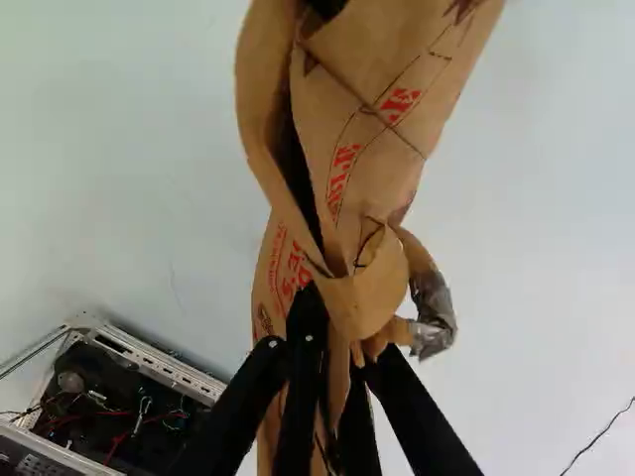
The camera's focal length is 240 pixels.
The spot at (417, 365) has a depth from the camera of 28.3 inches.
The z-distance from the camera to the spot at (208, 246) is 22.6 inches.
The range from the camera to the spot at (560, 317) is 29.0 inches.
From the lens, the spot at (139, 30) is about 18.0 inches away.
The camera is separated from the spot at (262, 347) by 4.8 inches.
